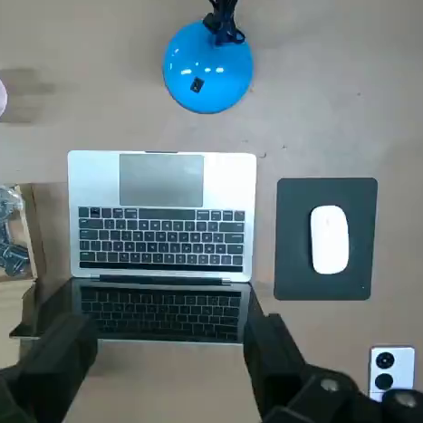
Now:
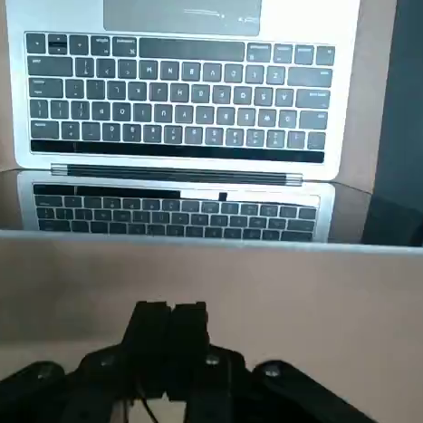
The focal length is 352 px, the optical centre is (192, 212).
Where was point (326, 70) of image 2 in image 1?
[240, 223]
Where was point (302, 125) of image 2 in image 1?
[229, 252]
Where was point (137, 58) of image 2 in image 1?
[137, 219]
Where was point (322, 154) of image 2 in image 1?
[241, 267]
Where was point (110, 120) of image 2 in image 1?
[123, 251]
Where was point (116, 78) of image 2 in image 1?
[126, 229]
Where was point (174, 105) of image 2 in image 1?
[158, 243]
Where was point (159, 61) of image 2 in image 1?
[149, 220]
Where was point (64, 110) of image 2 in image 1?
[98, 246]
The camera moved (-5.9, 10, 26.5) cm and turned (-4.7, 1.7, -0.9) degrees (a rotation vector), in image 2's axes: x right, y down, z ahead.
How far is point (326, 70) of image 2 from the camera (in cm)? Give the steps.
Match in image 1: (240, 223)
Lens distortion: small
Corrected for the turn = (240, 223) rotated by (4.7, -1.7, 0.9) degrees = (229, 195)
Shift in y = 195 - 70 = 125 px
Pixels from centre = 195 - 212 = -17 px
Depth = (focal length * move down - pixels from centre * move ahead) / shift = (352 * 10 - (-17) * 26.5) / 125 = (3520 - (-450.5)) / 125 = 3970.5 / 125 = 31.8 cm
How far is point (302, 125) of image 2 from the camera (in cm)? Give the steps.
Match in image 1: (229, 252)
Lens distortion: small
Corrected for the turn = (229, 252) rotated by (4.7, -1.7, 0.9) degrees = (218, 223)
Shift in y = 223 - 125 = 98 px
Pixels from centre = 223 - 212 = 11 px
Depth = (focal length * move down - pixels from centre * move ahead) / shift = (352 * 10 - 11 * 26.5) / 98 = (3520 - 291.5) / 98 = 3228.5 / 98 = 32.9 cm
